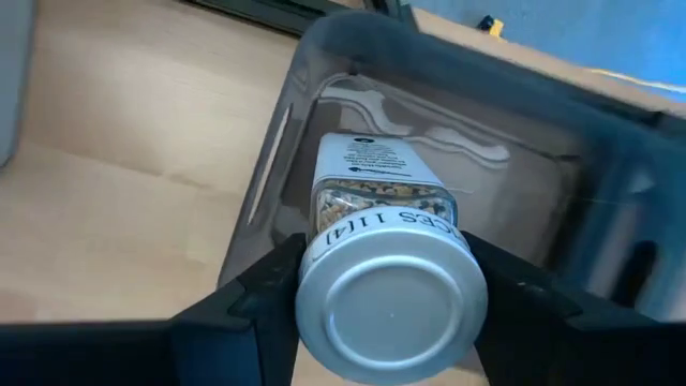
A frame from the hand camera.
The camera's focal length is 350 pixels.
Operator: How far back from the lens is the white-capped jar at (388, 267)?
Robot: 3.1 in
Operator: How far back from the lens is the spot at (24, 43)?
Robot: 7.5 in
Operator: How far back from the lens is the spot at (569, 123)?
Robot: 8.5 in
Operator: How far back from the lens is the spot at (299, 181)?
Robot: 8.7 in
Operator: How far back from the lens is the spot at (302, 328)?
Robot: 3.2 in
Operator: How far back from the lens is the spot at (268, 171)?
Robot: 5.8 in
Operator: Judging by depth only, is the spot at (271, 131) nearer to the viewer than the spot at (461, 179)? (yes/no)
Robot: Yes
